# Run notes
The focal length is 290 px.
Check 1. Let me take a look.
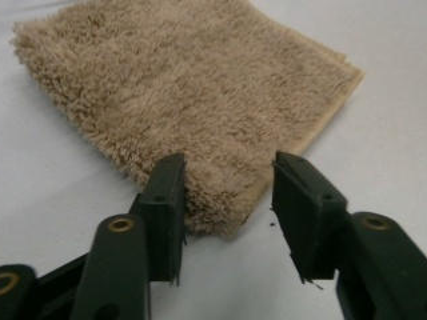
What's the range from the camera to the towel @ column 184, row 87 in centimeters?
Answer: Roughly 12.8 centimeters.
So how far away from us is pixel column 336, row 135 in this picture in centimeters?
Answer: Close to 16.4 centimeters.
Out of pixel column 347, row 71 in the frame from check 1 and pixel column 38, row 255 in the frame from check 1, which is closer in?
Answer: Going with pixel column 38, row 255 in the frame from check 1.
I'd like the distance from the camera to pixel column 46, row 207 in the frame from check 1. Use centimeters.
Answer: About 11.0 centimeters from the camera.
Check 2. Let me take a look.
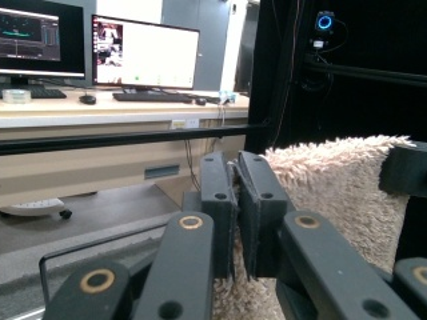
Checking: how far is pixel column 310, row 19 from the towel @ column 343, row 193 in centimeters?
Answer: It's about 135.8 centimeters.
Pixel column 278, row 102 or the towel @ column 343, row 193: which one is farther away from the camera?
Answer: Pixel column 278, row 102 is the more distant one.
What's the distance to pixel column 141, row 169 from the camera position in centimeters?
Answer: I'd estimate 150.8 centimeters.
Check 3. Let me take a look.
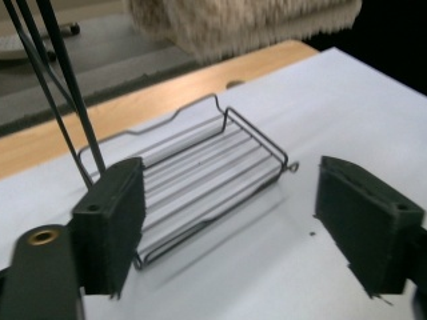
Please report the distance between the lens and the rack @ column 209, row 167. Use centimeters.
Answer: About 37.0 centimeters.
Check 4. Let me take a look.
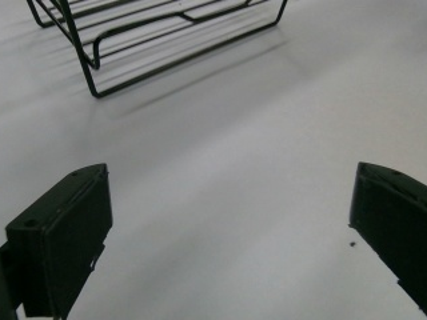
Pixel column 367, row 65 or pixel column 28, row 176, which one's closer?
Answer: Pixel column 28, row 176 sits closer.
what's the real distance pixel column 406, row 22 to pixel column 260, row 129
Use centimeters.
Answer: It's about 24.9 centimeters.
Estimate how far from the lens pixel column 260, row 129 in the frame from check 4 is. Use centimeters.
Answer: I'd estimate 21.2 centimeters.
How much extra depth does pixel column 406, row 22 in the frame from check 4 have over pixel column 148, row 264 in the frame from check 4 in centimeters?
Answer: It's 17.7 centimeters deeper.
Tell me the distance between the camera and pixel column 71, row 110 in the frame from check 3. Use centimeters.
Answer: Its depth is about 130.6 centimeters.
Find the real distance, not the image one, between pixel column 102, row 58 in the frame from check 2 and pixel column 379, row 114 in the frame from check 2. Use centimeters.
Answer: It comes to 134.8 centimeters.
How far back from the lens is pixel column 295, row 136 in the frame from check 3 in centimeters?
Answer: Estimated at 42.6 centimeters.
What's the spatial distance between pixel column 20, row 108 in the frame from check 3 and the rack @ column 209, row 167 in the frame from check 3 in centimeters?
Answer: 129.4 centimeters or so.
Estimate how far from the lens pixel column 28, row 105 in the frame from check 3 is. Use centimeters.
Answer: It's about 129.9 centimeters away.
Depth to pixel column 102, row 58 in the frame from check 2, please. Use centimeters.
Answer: Roughly 149.3 centimeters from the viewpoint.
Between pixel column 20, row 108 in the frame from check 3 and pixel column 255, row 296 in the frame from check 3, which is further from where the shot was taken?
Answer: Pixel column 20, row 108 in the frame from check 3 is further.
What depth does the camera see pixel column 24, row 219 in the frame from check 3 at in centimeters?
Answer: The depth is 29.5 centimeters.
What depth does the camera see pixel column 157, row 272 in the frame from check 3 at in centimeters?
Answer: 27.4 centimeters.
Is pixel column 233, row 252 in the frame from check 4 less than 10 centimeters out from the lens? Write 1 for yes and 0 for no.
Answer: 0
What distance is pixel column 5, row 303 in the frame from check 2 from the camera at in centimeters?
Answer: Looks like 110.7 centimeters.
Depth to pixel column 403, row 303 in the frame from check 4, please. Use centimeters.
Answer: It's 15.6 centimeters away.
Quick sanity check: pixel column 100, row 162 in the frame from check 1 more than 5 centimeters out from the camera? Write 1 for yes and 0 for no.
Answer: 1
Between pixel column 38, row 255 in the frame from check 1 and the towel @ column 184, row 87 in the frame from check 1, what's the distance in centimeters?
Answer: 8.8 centimeters
